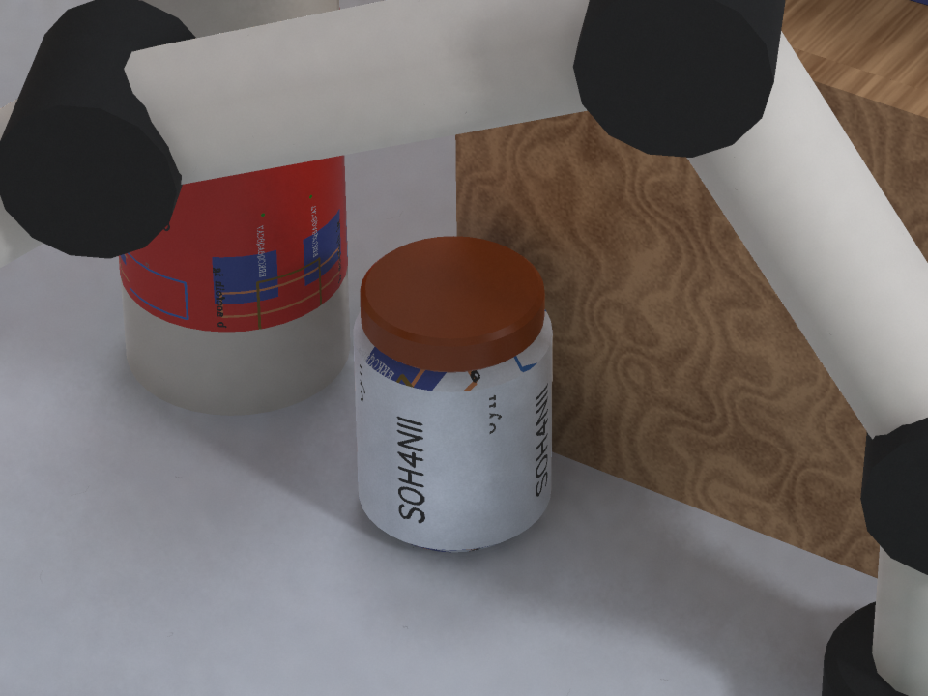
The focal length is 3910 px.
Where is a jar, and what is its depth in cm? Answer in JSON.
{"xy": [453, 393], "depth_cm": 138.3}
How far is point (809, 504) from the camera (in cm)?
142.0
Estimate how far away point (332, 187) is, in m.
1.467
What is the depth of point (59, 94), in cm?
124.9
